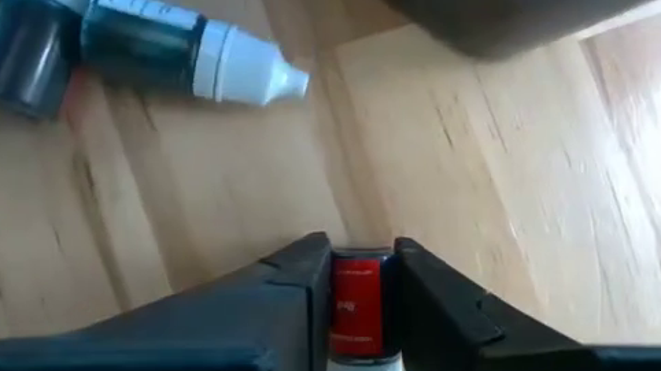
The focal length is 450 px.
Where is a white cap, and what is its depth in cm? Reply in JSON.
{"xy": [246, 74], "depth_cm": 9.6}
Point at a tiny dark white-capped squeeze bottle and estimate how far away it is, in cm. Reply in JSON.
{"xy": [26, 60], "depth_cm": 8.8}
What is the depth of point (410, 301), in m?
0.083
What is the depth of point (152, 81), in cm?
9.4
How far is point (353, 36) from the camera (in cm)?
10.6
